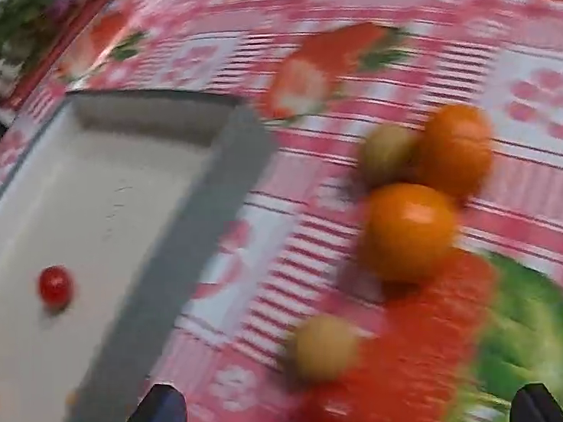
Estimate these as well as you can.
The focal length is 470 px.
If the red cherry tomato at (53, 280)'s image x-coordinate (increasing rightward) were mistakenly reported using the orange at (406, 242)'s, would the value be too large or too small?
too large
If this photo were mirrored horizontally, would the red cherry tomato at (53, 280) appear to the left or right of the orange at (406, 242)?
right
